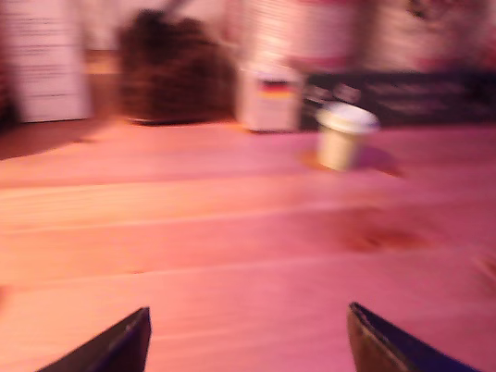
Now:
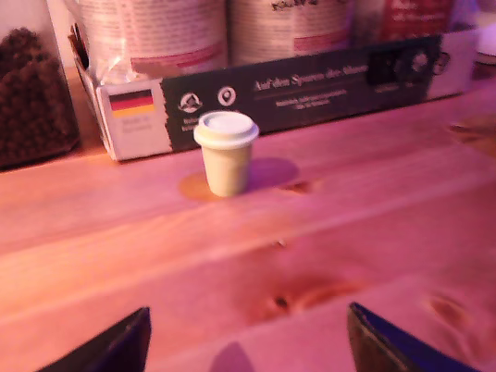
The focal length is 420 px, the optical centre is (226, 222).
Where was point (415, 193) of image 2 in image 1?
[487, 192]
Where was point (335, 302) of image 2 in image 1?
[413, 250]
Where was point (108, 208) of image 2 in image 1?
[246, 163]
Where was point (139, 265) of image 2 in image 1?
[270, 202]
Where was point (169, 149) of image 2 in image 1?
[295, 128]
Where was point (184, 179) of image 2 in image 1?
[302, 153]
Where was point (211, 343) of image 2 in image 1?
[321, 256]
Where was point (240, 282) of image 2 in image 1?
[343, 226]
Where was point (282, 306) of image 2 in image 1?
[373, 245]
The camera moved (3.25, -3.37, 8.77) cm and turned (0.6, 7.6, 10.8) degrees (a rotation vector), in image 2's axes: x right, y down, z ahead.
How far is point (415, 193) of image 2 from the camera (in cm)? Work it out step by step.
Match in image 1: (487, 192)
Lens distortion: small
With the camera's turn undone = (487, 192) rotated by (-0.6, -7.6, -10.8) degrees = (406, 158)
Parallax in y = 158 − 193 = -35 px
Pixels from centre = 158 − 222 = -64 px
Depth = (focal length × move down − pixels from centre × move ahead) / parallax = (420 × (-3.37) − (-64) × 8.77) / (-35) = (-1415.4 − (-561.28)) / (-35) = -854.12 / (-35) = 24.4 cm
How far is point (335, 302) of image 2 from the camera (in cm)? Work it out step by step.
Match in image 1: (413, 250)
Lens distortion: small
With the camera's turn undone = (413, 250) rotated by (-0.6, -7.6, -10.8) degrees = (352, 224)
Parallax in y = 224 − 302 = -78 px
Pixels from centre = 224 − 222 = 2 px
Depth = (focal length × move down − pixels from centre × move ahead) / parallax = (420 × (-3.37) − 2 × 8.77) / (-78) = (-1415.4 − 17.54) / (-78) = -1432.94 / (-78) = 18.4 cm
